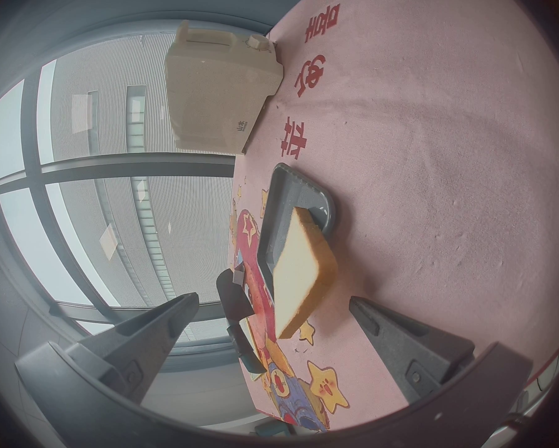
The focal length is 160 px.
- Is point (x=150, y=201) more remote from the camera than the bread located at (x=303, y=269)?
= Yes.
- Report the point-to-point distance between the bread located at (x=303, y=269) and point (x=185, y=143). Use centimeters. Just the number.
= 33.1
- Estimate depth: point (x=216, y=109). Use centimeters. Just the number.
= 21.0
